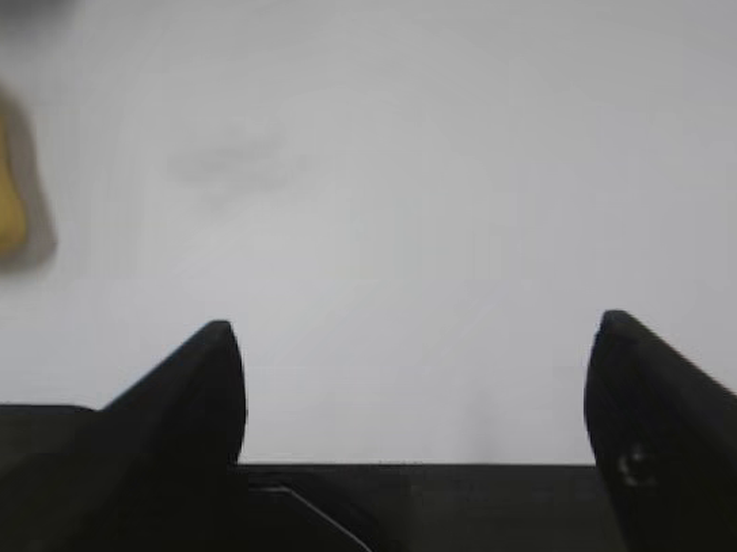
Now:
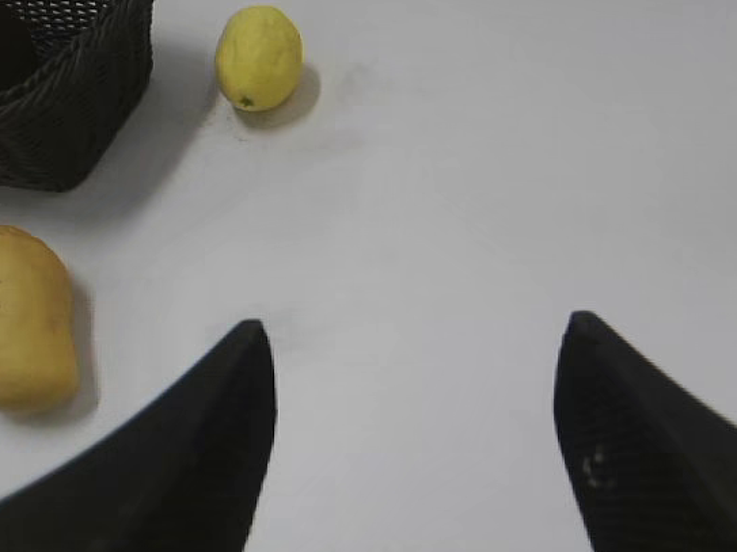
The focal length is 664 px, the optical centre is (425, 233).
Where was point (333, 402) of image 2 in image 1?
[319, 247]
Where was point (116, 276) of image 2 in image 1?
[51, 91]
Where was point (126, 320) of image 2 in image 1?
[73, 148]
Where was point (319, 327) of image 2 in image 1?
[299, 159]
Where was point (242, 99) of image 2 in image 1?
out of view
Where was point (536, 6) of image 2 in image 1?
out of view
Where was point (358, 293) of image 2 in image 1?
[343, 117]
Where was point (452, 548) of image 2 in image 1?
[449, 402]
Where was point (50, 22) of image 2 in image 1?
out of view
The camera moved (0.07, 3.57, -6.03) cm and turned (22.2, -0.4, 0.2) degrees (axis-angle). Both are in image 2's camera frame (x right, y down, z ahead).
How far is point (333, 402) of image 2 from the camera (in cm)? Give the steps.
Match in image 1: (319, 247)
Lens distortion: small
Without the rotation = (319, 247) rotated by (-22.2, 0.4, -0.2) degrees = (315, 521)
Parallax in y = 521 - 402 = 119 px
Pixels from centre = 521 - 233 = 288 px
Depth = (focal length · move down - pixels from centre · move ahead) / parallax = (664 · 3.57 - 288 · (-6.03)) / 119 = (2370.48 - (-1736.64)) / 119 = 4107.12 / 119 = 34.5 cm
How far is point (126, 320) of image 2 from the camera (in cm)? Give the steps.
Match in image 1: (73, 148)
Lens distortion: small
Without the rotation = (73, 148) rotated by (-22.2, 0.4, -0.2) degrees = (70, 411)
Parallax in y = 411 - 320 = 91 px
Pixels from centre = 411 - 233 = 178 px
Depth = (focal length · move down - pixels from centre · move ahead) / parallax = (664 · 3.57 - 178 · (-6.03)) / 91 = (2370.48 - (-1073.34)) / 91 = 3443.82 / 91 = 37.8 cm
